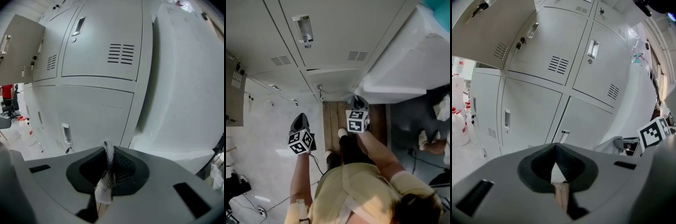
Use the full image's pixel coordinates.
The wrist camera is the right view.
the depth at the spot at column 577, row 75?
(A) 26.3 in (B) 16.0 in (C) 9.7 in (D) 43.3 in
C
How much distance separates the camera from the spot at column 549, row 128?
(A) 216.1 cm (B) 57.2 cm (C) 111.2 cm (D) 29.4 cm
D
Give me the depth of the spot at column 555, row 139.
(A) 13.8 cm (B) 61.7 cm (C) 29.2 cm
C
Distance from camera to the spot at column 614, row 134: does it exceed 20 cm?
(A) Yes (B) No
A
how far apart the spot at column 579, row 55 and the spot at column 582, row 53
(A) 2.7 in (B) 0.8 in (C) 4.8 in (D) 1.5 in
B
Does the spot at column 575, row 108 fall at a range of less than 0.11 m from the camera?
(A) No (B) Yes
A
